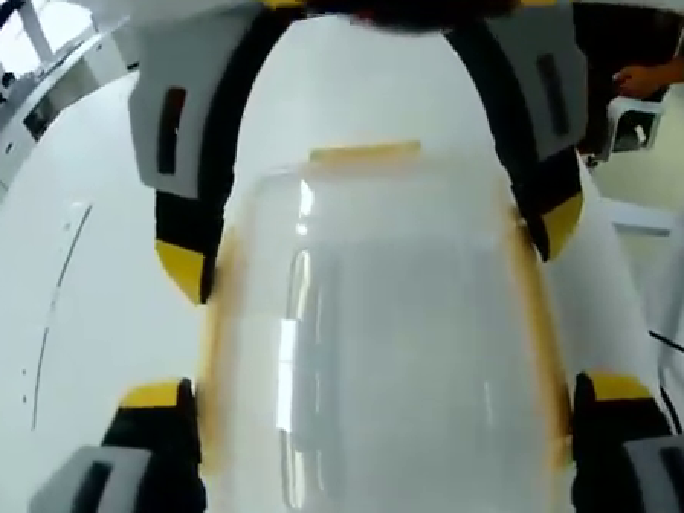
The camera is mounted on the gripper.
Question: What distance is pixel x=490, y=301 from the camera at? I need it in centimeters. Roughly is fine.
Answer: around 19 centimeters

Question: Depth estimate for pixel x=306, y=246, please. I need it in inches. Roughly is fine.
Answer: around 9 inches

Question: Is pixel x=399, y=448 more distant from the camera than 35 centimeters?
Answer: no

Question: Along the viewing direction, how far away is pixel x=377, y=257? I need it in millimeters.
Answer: around 222 millimeters

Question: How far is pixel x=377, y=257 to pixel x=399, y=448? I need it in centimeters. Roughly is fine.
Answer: around 13 centimeters

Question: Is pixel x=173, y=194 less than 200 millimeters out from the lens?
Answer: yes

